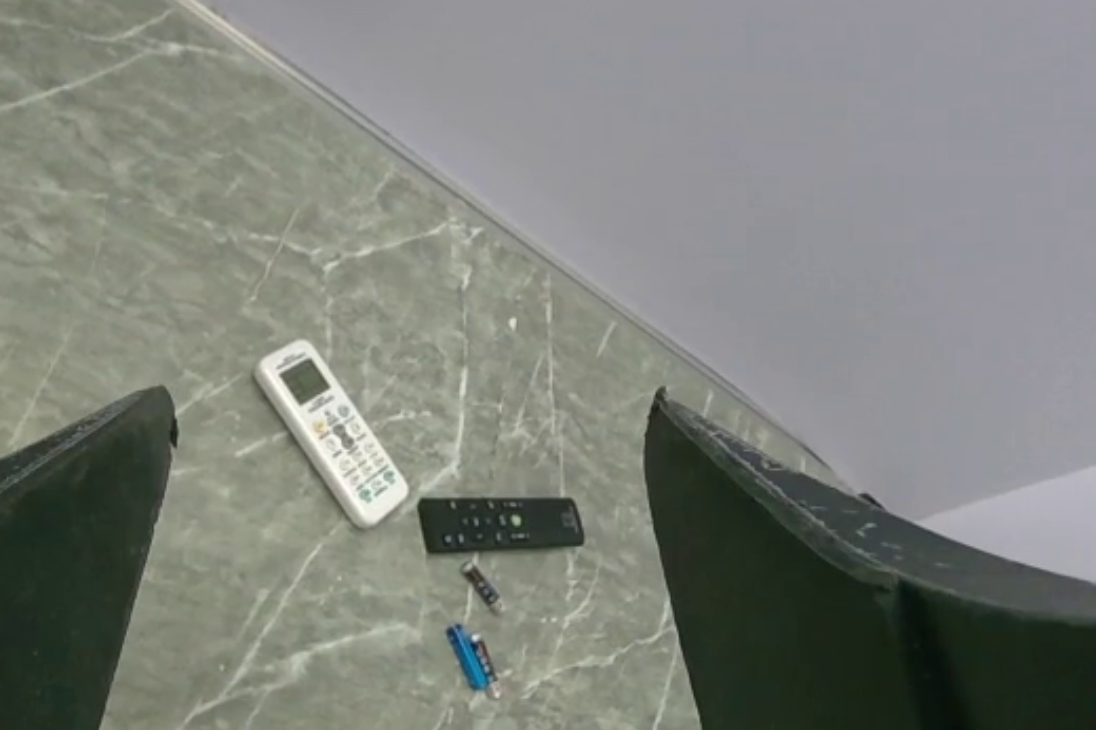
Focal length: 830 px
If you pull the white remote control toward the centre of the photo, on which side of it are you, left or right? right
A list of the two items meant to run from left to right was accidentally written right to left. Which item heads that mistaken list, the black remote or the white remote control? the black remote
